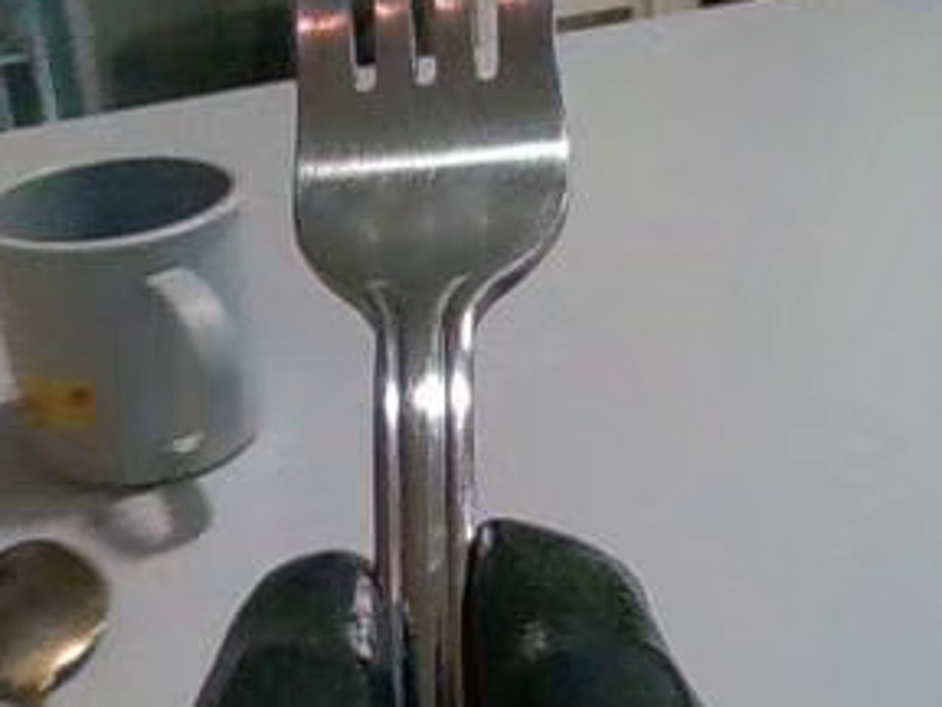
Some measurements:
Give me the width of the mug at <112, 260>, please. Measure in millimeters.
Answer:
67 millimeters.
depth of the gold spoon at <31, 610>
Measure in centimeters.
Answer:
33.2 centimeters.
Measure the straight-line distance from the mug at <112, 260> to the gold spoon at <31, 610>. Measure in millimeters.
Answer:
94 millimeters.
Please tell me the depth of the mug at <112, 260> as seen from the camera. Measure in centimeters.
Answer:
35.0 centimeters.
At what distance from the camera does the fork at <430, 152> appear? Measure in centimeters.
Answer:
12.5 centimeters.
